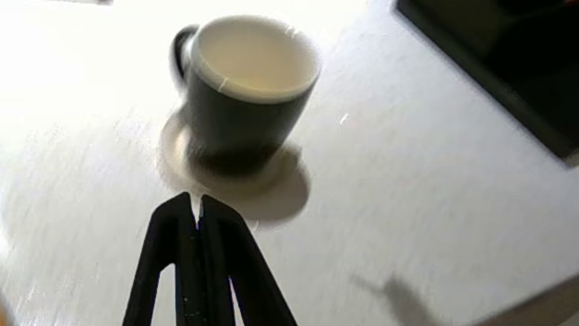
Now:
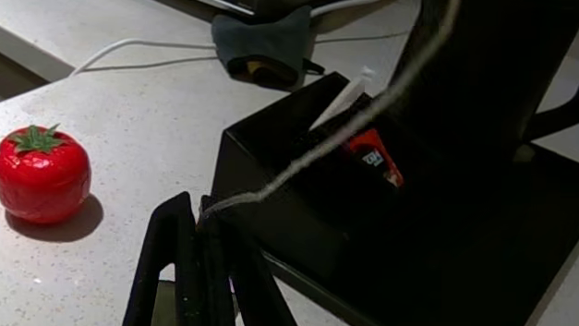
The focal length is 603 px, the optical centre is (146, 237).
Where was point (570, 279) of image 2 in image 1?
out of view
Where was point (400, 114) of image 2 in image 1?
out of view
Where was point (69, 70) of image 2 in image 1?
out of view
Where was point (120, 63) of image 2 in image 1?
out of view
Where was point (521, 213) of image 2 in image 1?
out of view
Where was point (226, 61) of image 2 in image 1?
out of view
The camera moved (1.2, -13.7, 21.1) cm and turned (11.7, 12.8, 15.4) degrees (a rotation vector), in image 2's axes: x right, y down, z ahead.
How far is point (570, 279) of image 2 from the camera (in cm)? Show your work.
Match in image 1: out of view, so can't triangulate
Estimated depth ≈ 48.8 cm
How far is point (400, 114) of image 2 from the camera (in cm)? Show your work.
Match in image 1: out of view, so can't triangulate
Estimated depth ≈ 54.8 cm
